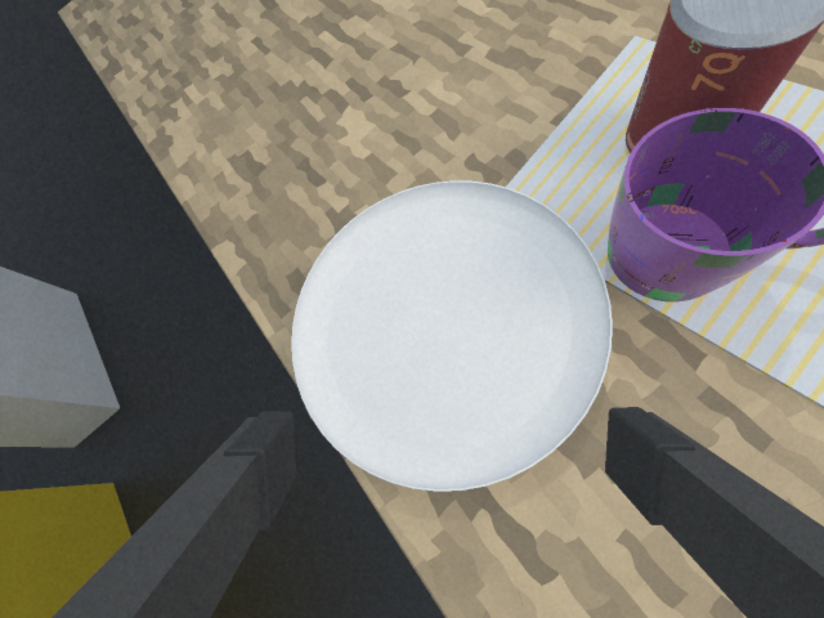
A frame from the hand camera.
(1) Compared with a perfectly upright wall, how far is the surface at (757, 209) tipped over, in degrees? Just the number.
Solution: 6
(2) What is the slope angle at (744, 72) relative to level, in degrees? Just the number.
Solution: 90
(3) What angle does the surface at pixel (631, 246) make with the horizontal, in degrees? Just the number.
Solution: 87
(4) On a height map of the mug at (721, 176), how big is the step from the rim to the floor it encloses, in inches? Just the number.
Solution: 3.1
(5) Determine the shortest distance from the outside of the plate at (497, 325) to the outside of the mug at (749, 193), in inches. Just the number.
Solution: 0.4
